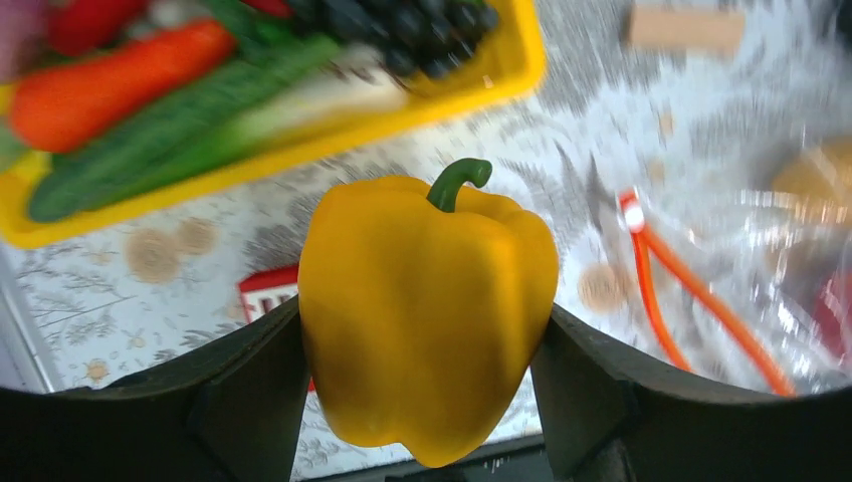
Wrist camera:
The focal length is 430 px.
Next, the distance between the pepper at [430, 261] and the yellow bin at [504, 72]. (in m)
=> About 0.201m.
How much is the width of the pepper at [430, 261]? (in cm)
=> I'd say 7.1cm.
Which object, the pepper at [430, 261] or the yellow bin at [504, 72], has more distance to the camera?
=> The yellow bin is the more distant one.
